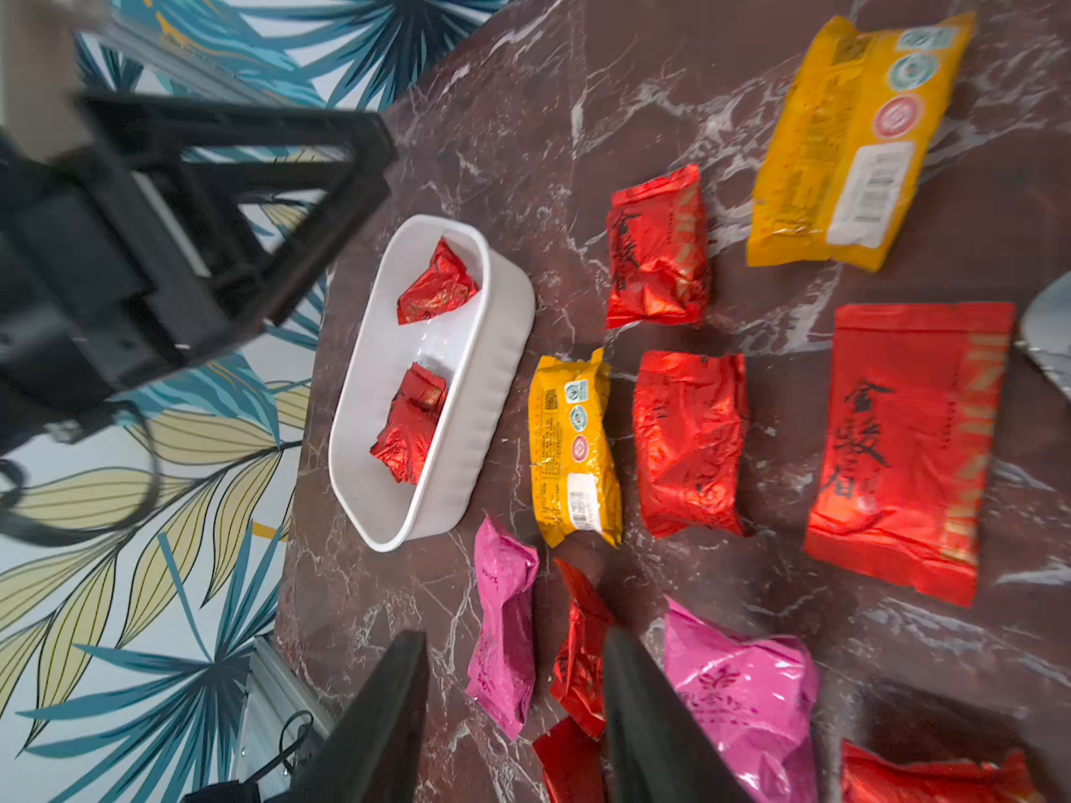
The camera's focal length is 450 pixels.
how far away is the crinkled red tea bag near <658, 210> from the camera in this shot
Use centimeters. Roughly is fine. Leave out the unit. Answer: 26
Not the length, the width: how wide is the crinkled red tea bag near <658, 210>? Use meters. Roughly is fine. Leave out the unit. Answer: 0.05
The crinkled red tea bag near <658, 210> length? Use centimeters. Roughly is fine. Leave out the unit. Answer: 9
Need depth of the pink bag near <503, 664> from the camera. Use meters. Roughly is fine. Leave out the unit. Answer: 0.28
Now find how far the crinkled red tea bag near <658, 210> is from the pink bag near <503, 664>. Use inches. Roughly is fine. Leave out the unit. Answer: 11
